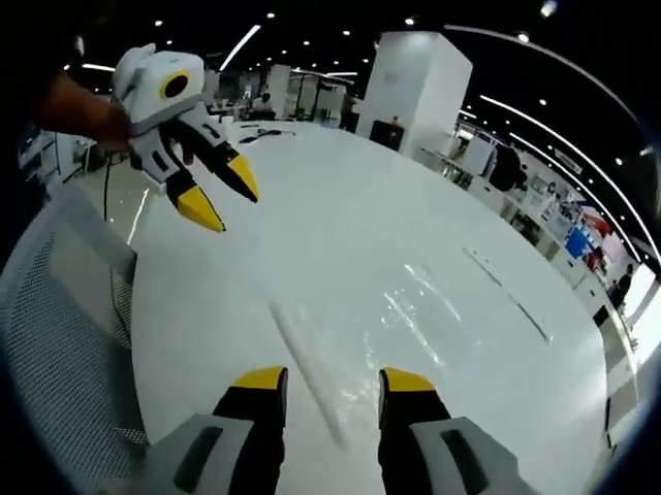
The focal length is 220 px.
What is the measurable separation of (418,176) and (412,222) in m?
0.478

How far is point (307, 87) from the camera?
415.5cm

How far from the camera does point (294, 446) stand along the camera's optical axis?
128 mm

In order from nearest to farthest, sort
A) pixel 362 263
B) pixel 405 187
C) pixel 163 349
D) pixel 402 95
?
pixel 163 349 < pixel 362 263 < pixel 405 187 < pixel 402 95

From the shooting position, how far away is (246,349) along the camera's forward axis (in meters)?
0.184

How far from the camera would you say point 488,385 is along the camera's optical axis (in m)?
0.189

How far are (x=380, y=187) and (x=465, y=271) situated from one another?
0.335 m

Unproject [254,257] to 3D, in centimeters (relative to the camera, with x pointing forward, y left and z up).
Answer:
(27.4, 10.1, 1.0)

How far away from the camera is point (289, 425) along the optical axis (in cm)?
14.1

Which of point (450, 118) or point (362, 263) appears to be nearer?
point (362, 263)

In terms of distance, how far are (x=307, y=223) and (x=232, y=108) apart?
15.665 feet

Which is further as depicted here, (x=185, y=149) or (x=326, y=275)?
(x=326, y=275)

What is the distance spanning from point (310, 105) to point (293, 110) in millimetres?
458

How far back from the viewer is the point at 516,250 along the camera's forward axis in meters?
0.540

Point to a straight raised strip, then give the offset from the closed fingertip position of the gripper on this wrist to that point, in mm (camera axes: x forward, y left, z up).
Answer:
(310, 370), offset (55, 31, -42)

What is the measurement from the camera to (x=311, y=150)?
0.751 meters

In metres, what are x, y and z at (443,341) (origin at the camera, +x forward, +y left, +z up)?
(0.233, -0.139, -0.095)

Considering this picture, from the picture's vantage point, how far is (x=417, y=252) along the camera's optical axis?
0.365 m
